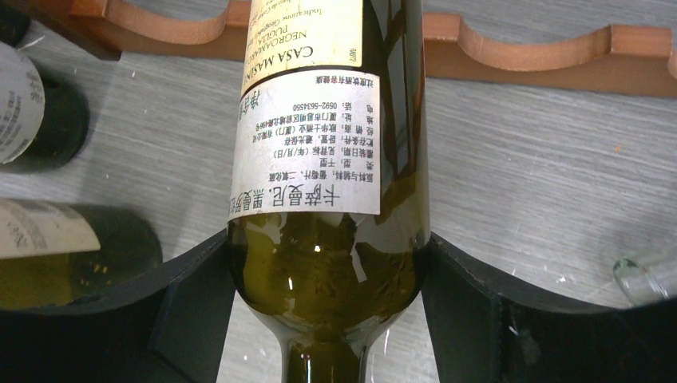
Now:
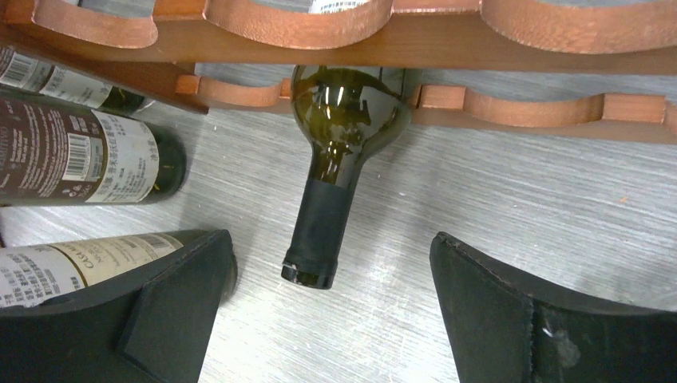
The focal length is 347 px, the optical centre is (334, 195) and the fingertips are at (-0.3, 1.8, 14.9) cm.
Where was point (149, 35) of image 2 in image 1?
out of view
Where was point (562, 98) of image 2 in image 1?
[554, 40]
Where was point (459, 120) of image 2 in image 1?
[446, 62]
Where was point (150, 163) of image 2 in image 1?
[29, 104]
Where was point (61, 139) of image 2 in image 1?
out of view
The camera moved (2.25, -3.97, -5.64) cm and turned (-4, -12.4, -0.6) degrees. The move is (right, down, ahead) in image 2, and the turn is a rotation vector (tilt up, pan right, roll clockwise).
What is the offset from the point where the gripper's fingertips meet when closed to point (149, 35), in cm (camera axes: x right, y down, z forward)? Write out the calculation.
Match in image 1: out of view, so can't triangulate
Estimated depth ≈ 15.9 cm
Right of the camera ≈ -8.6 cm
Down from the camera ≈ -7.5 cm
Offset = (right, down, depth) - fingertips = (-8.6, -7.5, 15.9) - (-0.3, 1.8, 14.9) = (-8.3, -9.3, 1.0) cm
Would closing now pinch that exact spot? no
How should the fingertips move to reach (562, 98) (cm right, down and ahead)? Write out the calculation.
Match in image 1: (554, 40)
Lens distortion: small
Without the rotation = (554, 40) rotated by (4, 12.4, 0.6) degrees = (693, -21)
Parallax in x = 693 - 562 = 131 px
Pixels from centre = 693 - 334 = 359 px
Depth = (focal length × move right - pixels from centre × move ahead) / parallax = (347 × 2.25 - 359 × (-5.64)) / 131 = (780.75 - (-2024.76)) / 131 = 2805.51 / 131 = 21.4 cm
Right of the camera ≈ 14.3 cm
Down from the camera ≈ -6.1 cm
Offset = (right, down, depth) - fingertips = (14.3, -6.1, 21.4) - (-0.3, 1.8, 14.9) = (14.6, -7.9, 6.5) cm
Would closing now pinch that exact spot? no
